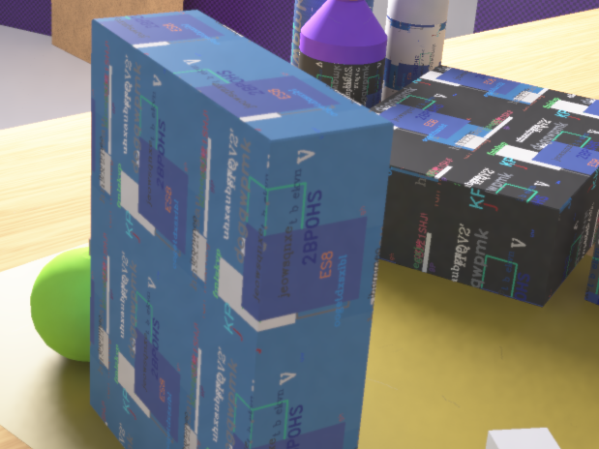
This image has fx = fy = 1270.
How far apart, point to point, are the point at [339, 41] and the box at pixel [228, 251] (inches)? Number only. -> 19.4
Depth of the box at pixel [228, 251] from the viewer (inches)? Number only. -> 20.0
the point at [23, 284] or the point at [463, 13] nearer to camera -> point at [23, 284]
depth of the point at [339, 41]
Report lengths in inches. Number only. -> 38.3
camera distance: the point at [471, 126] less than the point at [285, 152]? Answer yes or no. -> no
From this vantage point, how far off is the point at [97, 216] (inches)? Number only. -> 24.6
